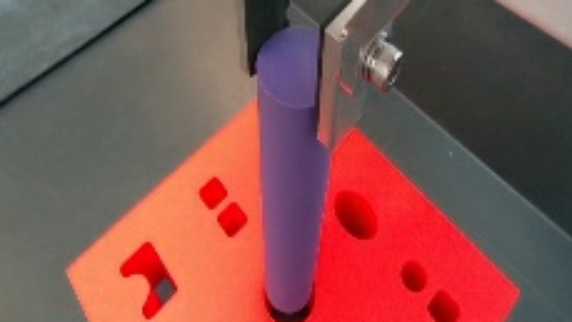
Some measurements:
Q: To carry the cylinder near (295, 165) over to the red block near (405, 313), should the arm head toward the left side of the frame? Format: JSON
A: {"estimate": "no"}
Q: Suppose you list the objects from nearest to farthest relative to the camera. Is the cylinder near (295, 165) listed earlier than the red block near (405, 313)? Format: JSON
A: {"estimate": "yes"}
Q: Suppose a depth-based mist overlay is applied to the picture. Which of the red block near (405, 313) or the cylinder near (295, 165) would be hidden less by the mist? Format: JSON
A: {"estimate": "the cylinder"}
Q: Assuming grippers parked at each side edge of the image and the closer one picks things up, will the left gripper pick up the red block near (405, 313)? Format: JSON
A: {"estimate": "no"}
